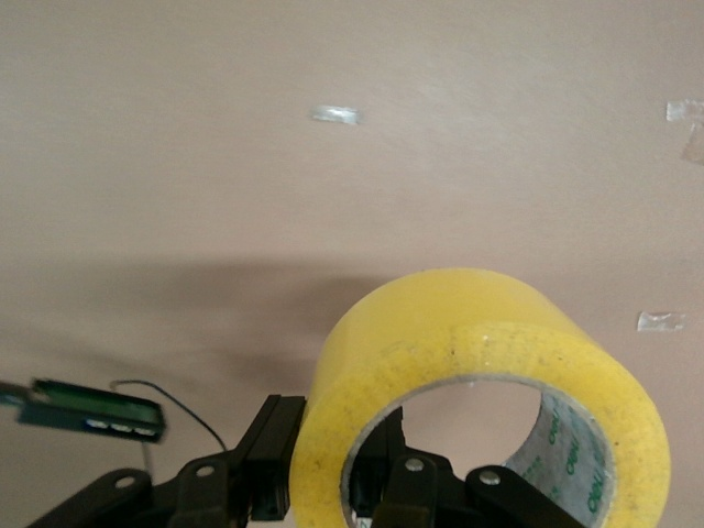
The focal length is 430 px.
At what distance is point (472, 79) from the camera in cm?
24.0

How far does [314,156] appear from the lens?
243 millimetres

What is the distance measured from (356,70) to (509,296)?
0.170 metres

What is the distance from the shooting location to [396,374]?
105mm

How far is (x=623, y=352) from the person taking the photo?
0.904 ft

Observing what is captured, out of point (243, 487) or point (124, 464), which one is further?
point (124, 464)

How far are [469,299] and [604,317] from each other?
7.92 inches

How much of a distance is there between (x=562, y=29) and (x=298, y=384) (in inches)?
10.20

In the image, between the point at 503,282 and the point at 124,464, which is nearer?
the point at 503,282

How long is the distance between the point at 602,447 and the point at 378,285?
0.159 m

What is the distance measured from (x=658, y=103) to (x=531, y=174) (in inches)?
3.31

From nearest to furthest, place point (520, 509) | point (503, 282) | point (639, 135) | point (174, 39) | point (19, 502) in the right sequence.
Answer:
point (520, 509), point (503, 282), point (174, 39), point (639, 135), point (19, 502)

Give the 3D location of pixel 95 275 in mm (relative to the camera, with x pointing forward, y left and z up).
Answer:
(249, 153, -4)

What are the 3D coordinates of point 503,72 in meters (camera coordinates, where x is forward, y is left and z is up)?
(0.241, -0.084, 0.112)

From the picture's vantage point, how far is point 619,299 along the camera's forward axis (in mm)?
269

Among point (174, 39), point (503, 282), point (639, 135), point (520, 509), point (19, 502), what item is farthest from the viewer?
point (19, 502)

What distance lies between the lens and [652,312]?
0.272 m

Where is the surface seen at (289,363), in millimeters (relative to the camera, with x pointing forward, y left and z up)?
(265, 41, -59)

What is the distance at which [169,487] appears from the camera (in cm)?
10.1

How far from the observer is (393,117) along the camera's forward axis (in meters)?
0.242

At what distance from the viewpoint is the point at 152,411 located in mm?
232

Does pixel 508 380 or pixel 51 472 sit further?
pixel 51 472

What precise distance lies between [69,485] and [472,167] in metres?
0.322
